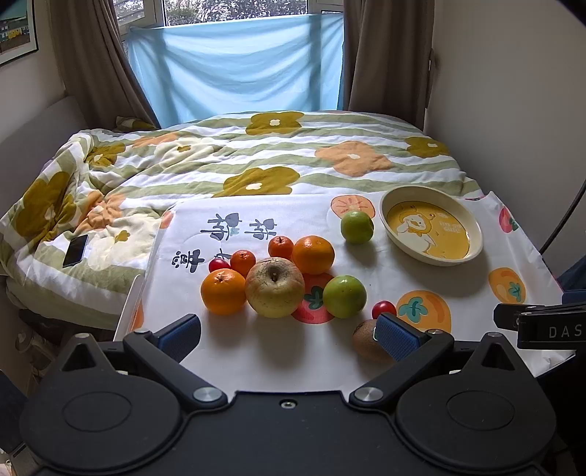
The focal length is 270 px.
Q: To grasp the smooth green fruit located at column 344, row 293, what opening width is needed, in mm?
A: 51 mm.
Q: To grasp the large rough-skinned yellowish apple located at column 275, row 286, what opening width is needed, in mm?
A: 68 mm.
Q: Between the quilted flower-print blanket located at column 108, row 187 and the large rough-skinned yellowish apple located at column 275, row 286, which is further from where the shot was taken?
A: The quilted flower-print blanket.
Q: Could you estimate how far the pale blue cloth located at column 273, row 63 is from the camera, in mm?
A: 1345 mm.
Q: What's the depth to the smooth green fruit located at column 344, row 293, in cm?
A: 31.3 cm.
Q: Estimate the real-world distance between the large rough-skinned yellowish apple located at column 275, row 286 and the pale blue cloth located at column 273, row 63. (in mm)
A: 1572 mm.
